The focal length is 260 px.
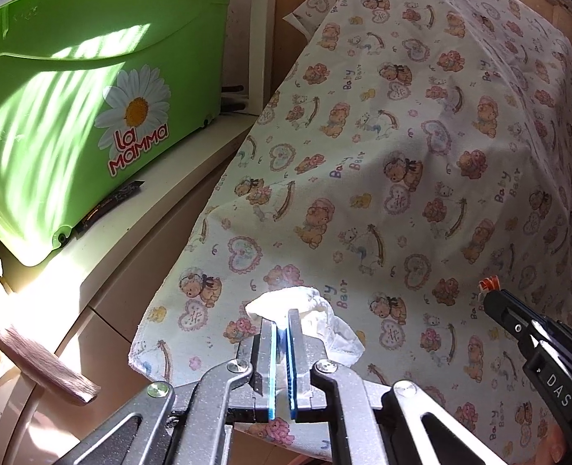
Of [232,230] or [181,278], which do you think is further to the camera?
[232,230]

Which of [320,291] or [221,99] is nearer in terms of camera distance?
[320,291]

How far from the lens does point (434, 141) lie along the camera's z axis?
186mm

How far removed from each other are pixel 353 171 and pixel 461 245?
0.131 metres

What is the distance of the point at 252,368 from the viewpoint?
76 millimetres

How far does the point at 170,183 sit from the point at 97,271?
0.137m

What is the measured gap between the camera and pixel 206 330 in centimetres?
18.4

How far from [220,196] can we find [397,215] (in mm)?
192

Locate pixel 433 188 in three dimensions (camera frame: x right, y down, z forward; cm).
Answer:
(13.4, -4.2, 20.4)

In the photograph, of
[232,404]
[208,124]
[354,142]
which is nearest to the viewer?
[232,404]

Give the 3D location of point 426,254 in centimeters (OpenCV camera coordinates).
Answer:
(13.7, 1.9, 22.3)

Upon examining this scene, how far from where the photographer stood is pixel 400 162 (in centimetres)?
19.7

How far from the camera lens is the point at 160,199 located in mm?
263

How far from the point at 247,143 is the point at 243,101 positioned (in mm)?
175

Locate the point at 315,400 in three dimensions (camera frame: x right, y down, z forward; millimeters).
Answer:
(9, 50, 65)

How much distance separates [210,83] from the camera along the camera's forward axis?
1.117 feet

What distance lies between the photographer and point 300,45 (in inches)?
14.08

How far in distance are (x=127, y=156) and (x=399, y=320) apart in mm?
336

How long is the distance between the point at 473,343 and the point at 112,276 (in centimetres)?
38.3

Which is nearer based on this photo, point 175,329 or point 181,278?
point 175,329

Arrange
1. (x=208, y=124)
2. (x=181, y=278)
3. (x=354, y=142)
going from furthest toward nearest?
(x=208, y=124) > (x=354, y=142) > (x=181, y=278)

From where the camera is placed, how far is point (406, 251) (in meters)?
0.225

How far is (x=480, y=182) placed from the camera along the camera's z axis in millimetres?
187
